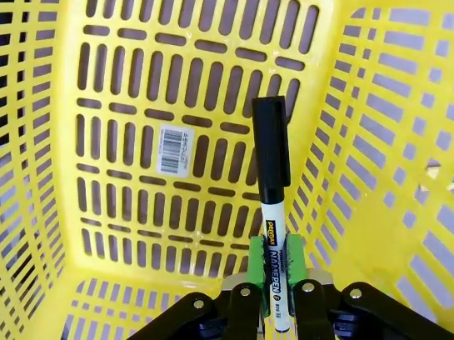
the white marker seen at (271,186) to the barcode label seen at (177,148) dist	11cm
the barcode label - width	2cm
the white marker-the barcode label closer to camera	the white marker
